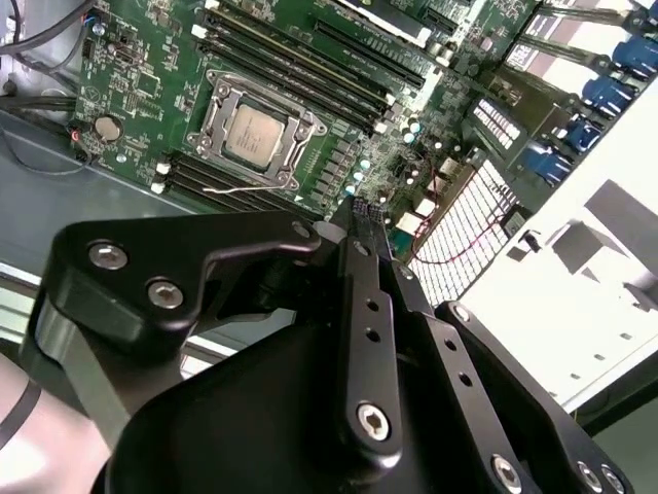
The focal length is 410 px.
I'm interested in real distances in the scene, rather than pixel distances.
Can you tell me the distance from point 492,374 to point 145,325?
3.26 inches

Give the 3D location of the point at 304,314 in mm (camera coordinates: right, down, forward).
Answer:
(-6, 18, 108)

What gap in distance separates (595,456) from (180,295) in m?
0.089

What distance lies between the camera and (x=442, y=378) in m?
0.082

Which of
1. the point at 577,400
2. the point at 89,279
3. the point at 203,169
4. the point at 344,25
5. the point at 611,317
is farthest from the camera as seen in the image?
the point at 577,400

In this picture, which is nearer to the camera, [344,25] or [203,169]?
[344,25]

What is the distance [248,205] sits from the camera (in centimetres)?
37.7

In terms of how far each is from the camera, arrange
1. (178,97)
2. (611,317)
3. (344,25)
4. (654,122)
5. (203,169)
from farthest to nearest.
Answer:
(611,317), (203,169), (178,97), (344,25), (654,122)

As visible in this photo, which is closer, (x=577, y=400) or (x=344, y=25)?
(x=344, y=25)

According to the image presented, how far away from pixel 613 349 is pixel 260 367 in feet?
1.796

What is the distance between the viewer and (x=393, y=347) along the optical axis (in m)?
0.083

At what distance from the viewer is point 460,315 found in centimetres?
11.9

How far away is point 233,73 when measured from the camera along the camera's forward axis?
31.3 centimetres

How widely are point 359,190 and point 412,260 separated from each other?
0.077 m

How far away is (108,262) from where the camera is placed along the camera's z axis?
71 mm

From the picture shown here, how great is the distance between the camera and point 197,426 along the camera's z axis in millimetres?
58

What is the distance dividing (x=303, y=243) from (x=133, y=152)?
1.009ft

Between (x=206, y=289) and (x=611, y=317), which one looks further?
(x=611, y=317)

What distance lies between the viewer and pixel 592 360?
49.2cm

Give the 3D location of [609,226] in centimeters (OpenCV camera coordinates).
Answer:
(23.6, -1.6, 33.7)

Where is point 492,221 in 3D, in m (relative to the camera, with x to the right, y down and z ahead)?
(0.104, -0.015, 0.255)

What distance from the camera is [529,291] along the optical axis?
433mm

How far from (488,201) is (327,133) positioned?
13.9cm
